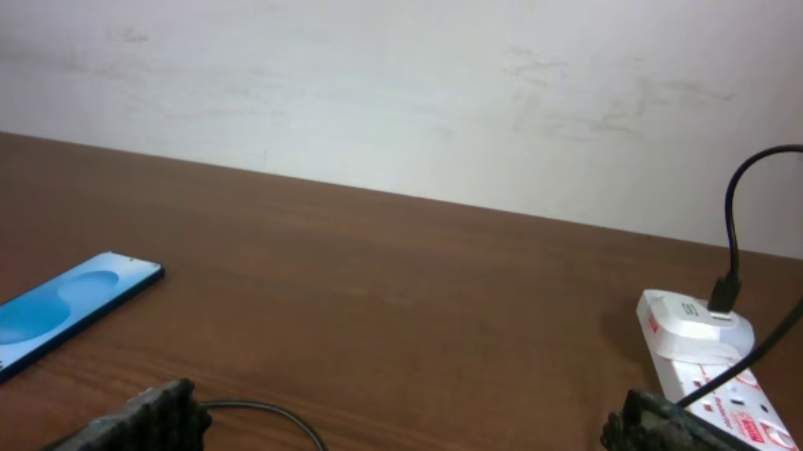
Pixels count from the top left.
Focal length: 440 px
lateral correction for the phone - Left 295mm
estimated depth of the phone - 334mm
